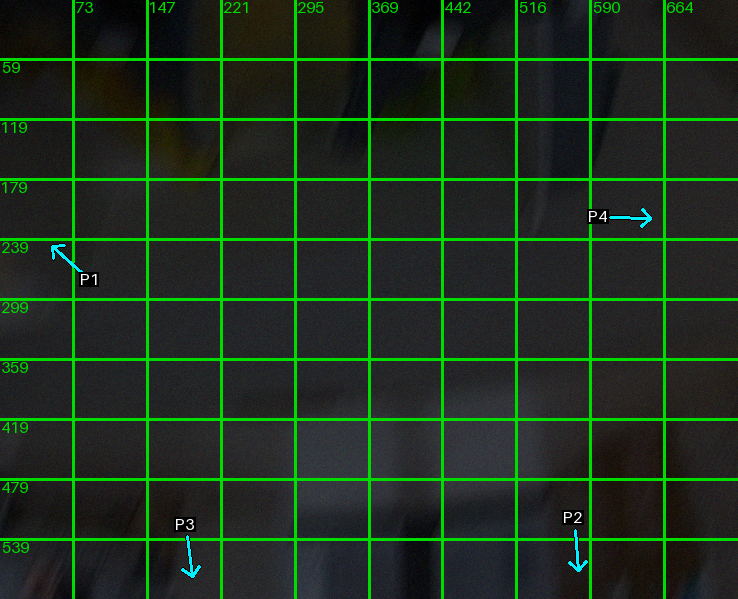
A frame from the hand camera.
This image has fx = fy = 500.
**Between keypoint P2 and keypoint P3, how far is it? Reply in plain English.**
distance from keypoint P3 to keypoint P2 is roughly 22 in

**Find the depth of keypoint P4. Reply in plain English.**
The range from the camera to keypoint P4 is 17 in.

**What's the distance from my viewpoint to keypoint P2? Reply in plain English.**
Seen from the camera, keypoint P2 lies at a depth of 24 in.

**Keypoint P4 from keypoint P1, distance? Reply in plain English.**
The vector from keypoint P4 to keypoint P1 has a length of 20 in.

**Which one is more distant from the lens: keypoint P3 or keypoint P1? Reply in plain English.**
Measured from the camera, the farther of keypoint P3 and keypoint P1 is keypoint P3.

